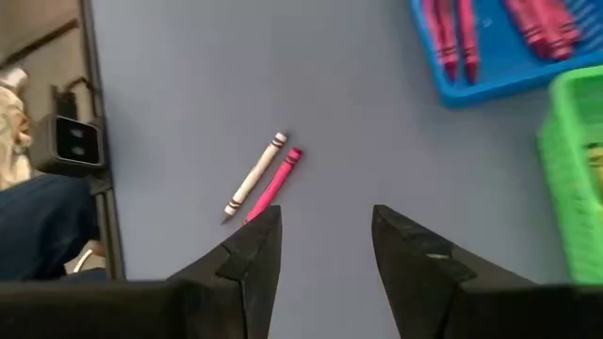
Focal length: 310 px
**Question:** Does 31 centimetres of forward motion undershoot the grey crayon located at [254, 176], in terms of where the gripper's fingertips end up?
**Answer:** no

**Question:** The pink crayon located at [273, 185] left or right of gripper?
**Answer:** left

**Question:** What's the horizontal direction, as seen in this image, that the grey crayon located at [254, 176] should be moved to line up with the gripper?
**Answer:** right

